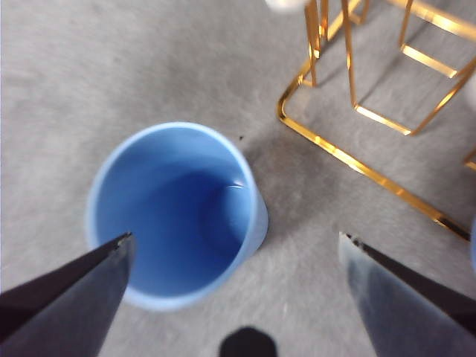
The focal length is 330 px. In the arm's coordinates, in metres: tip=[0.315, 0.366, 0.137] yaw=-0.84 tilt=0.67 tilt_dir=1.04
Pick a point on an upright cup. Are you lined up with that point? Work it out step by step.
Upright cup: pixel (174, 215)
Where the gripper would land if lowered vertically: (247, 243)
Error right in the picture ≈ -0.064 m
Error up in the picture ≈ 0.023 m
Picture right, in the arm's axes = (cos(yaw), sin(yaw)) = (cos(-0.84), sin(-0.84)) = (0.667, -0.745)
Picture up, in the arm's axes = (-sin(yaw), cos(yaw)) = (0.745, 0.667)
Move = error right × picture right + error up × picture up = -0.064 × (0.667, -0.745) + 0.023 × (0.745, 0.667) = (-0.026, 0.063) m
Target = tip + move = (0.315, 0.366) + (-0.026, 0.063) = (0.289, 0.429) m
Length of the move = √((-0.026)² + 0.063²) = 0.068 m
Lined up (within 0.02 m)? 0.068 ≥ 0.02, so no
